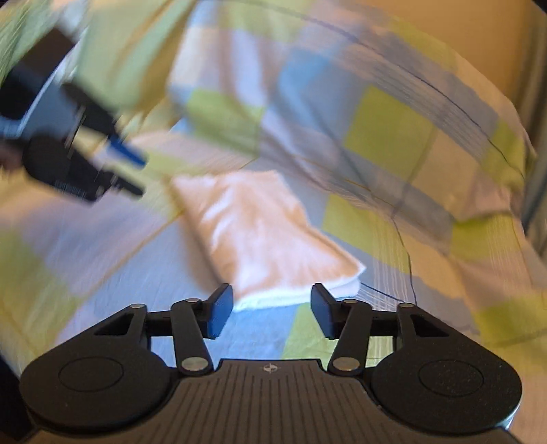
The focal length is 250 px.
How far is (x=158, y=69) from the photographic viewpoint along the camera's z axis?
48.8 centimetres

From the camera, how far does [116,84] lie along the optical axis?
51.9 centimetres

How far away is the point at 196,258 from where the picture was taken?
258 mm

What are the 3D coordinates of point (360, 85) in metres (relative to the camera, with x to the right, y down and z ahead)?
(0.170, -0.285, 0.413)

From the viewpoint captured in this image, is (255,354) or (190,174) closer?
(255,354)

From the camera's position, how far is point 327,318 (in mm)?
98

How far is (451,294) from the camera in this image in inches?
14.08

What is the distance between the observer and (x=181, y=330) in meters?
0.072

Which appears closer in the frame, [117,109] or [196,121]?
[196,121]

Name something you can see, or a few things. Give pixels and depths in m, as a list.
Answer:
- duvet [393,137]: 0.448 m

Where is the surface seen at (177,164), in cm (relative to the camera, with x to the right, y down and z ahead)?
(-15.5, -11.3, 39.0)

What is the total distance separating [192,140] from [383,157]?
394 millimetres

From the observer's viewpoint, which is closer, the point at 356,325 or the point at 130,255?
the point at 356,325

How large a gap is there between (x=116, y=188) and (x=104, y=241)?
5.7cm

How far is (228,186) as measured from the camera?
352mm

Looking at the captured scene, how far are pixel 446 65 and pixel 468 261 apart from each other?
42.4 cm

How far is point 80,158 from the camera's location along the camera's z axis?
0.546 ft
